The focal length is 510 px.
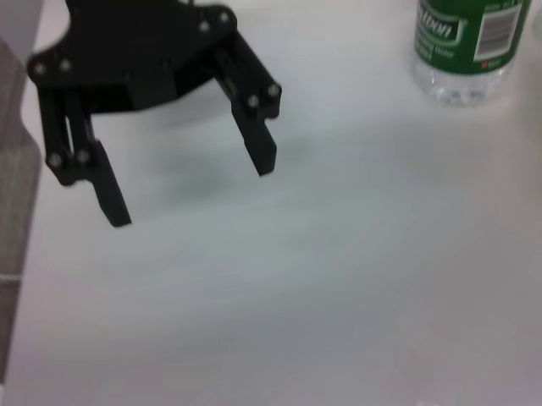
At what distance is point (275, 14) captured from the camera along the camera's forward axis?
0.391m

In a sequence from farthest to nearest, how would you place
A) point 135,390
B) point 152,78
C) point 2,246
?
point 2,246 → point 135,390 → point 152,78

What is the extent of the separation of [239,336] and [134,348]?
55 mm

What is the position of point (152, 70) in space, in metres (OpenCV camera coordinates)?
(-0.048, -0.052, 0.200)

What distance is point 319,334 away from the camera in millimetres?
254

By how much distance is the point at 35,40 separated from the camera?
1.362ft

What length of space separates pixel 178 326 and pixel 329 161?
0.129 meters

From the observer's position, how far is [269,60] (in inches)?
14.37

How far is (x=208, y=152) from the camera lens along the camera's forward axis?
327 millimetres

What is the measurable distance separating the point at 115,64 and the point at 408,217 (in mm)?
169

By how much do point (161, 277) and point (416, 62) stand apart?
19.6cm

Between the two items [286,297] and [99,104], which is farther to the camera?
[286,297]

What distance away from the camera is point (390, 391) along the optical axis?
23.6cm

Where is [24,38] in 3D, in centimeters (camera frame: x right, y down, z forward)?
(-37.1, -24.5, 76.3)

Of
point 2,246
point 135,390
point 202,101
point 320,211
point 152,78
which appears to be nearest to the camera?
point 152,78

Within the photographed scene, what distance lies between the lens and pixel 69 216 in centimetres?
31.6

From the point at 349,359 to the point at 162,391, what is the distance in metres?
0.092

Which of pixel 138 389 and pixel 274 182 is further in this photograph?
pixel 274 182

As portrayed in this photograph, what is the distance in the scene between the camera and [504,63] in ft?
0.930

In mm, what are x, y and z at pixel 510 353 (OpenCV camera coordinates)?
(107, 68, 237)

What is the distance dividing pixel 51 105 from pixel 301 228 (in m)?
0.142

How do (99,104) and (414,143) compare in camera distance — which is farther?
(414,143)

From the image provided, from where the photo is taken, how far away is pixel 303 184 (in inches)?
11.95
